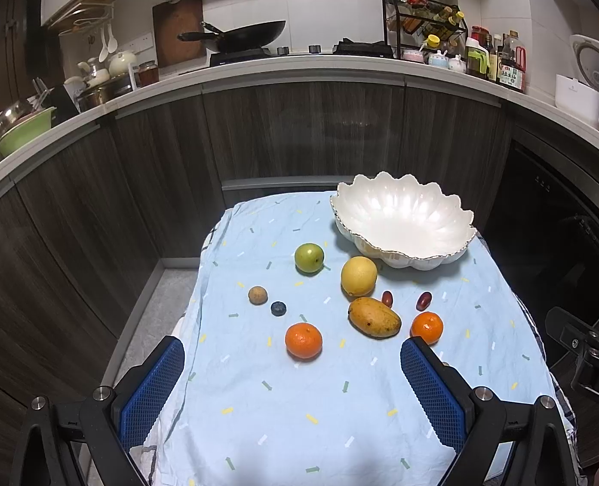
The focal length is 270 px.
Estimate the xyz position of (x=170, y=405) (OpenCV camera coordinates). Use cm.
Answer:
(-15.9, 19.9, 25.4)

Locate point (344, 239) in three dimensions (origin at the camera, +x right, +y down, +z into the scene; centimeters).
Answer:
(8.7, -0.7, 50.4)

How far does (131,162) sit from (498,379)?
114.4cm

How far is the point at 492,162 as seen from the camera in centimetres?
73.0

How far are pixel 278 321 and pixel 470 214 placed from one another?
0.409 m

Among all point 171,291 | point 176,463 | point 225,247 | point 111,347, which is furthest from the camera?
point 171,291

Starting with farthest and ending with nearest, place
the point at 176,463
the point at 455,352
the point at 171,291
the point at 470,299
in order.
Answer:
the point at 171,291 > the point at 470,299 > the point at 455,352 > the point at 176,463

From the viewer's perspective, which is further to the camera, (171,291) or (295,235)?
(171,291)

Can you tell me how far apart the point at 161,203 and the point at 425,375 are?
40.55 inches

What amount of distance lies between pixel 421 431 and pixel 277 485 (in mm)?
171

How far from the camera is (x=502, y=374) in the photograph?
0.833 feet

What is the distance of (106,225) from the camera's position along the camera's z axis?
73.5 cm

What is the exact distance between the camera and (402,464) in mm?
195

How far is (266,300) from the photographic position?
393mm

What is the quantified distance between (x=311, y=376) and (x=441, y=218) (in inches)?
16.54

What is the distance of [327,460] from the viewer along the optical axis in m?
0.209

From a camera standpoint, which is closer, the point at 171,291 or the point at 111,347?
the point at 111,347

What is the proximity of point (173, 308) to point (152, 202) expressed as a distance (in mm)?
442

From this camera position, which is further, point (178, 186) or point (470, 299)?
point (178, 186)

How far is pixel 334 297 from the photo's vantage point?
39.5cm

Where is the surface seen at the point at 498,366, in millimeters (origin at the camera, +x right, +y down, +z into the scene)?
(285, 167, 265)

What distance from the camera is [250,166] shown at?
2.691 ft

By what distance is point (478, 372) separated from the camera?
0.266 metres
